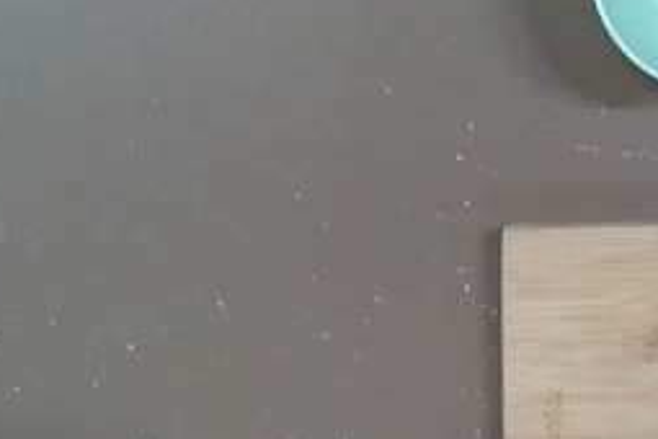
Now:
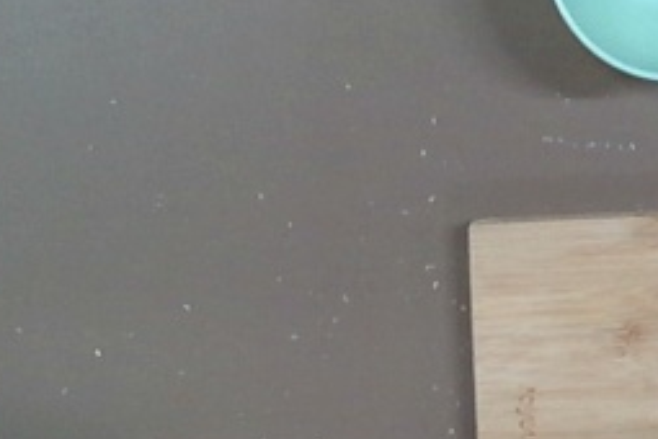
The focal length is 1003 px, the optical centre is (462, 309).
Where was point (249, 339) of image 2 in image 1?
[280, 337]
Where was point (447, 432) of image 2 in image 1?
[474, 434]
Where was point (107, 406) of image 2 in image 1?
[137, 400]
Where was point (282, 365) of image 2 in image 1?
[313, 363]
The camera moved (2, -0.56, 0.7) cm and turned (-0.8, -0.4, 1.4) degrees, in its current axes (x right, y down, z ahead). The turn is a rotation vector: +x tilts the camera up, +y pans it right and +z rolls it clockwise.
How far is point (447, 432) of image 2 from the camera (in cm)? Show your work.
Match in image 1: (474, 434)
Lens distortion: small
Without the rotation = (474, 434) rotated by (0.8, 0.4, -1.4) degrees = (484, 419)
Shift in x = 484 − 447 = 37 px
Pixels from centre = 484 − 462 = 22 px
Depth = (focal length × move right − pixels from centre × move ahead) ÷ shift = (1003 × 2 − 22 × 0.7) ÷ 37 = (2006 − 15.4) ÷ 37 = 1990.6 ÷ 37 = 53.8 cm
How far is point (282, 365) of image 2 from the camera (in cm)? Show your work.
Match in image 1: (313, 363)
Lens distortion: small
Without the rotation = (313, 363) rotated by (0.8, 0.4, -1.4) degrees = (321, 352)
Shift in x = 321 − 282 = 39 px
Pixels from centre = 321 − 462 = -141 px
Depth = (focal length × move right − pixels from centre × move ahead) ÷ shift = (1003 × 2 − (-141) × 0.7) ÷ 39 = (2006 − (-98.7)) ÷ 39 = 2104.7 ÷ 39 = 54.0 cm
